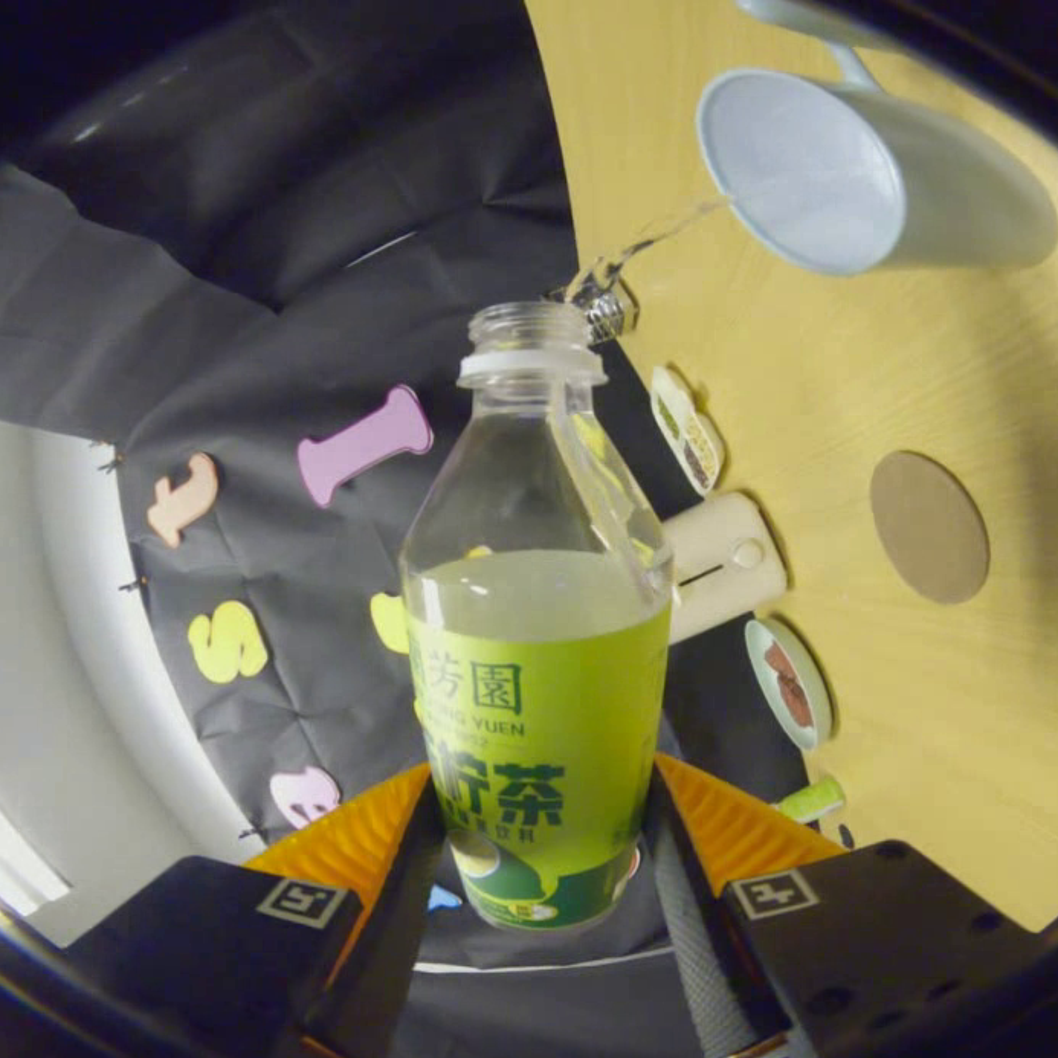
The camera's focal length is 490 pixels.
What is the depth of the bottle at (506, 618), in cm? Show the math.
True size: about 5.2 cm
Edge pixels: (408, 629), (669, 602)
Apparent size = sqrt((669 - 408)^2 + (629 - 602)^2) = 262 px
Distance = focal length * true size / apparent size = 490 * 5.2 / 262 = 9.7 cm
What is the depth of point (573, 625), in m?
0.087
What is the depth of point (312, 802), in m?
0.921
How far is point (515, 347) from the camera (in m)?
0.096
